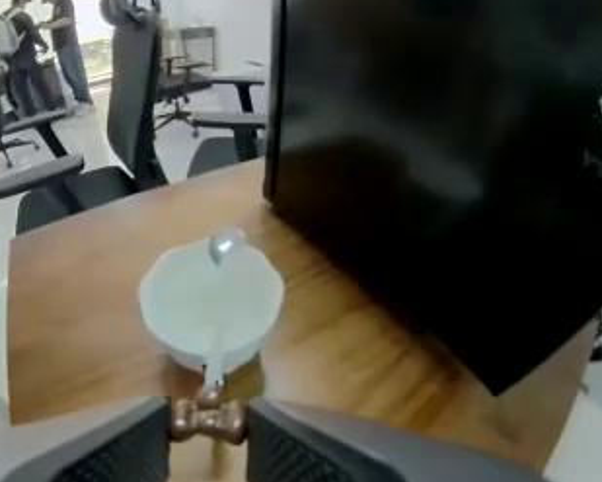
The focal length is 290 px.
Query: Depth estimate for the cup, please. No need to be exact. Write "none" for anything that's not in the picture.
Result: 0.25 m
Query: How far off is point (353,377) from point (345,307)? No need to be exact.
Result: 0.08 m
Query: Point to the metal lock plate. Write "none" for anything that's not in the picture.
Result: none
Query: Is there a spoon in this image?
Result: yes
